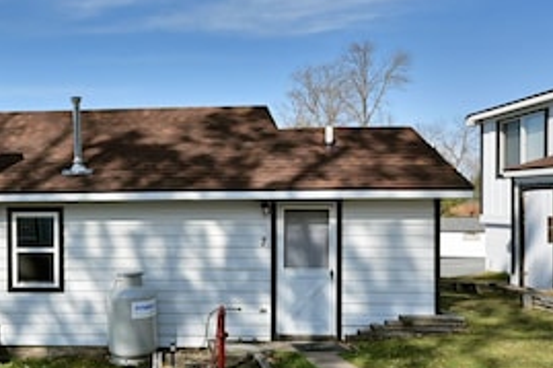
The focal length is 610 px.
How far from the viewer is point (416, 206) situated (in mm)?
11061

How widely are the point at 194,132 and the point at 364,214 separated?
388 cm

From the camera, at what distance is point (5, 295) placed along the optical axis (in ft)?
32.2

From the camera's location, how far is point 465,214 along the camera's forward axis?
1417 inches

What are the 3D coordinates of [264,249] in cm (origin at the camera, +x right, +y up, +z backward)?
(-26, -113, -1065)

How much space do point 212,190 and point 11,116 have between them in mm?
5675

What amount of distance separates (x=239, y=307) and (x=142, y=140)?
3.93m

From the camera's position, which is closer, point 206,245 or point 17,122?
point 206,245

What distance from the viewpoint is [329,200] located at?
10822 mm

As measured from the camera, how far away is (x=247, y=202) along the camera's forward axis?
10.6 metres

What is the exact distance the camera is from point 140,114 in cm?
1335

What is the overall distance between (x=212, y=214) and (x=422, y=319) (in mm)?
3859

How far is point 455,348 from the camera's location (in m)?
9.96

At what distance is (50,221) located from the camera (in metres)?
10.1

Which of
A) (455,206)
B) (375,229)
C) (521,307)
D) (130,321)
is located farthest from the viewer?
(455,206)

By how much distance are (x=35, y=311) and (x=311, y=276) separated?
4783mm

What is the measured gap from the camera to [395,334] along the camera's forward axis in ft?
35.3

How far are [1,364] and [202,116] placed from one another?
678cm

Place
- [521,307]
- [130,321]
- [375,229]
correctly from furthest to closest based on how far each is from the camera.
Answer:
[521,307] → [375,229] → [130,321]

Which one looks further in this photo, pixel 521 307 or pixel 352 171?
pixel 521 307

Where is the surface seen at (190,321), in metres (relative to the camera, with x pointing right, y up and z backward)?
(-1.50, -2.38, -10.40)

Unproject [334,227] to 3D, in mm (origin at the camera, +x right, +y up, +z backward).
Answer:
(888, -746, -10854)

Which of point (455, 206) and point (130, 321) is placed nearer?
point (130, 321)
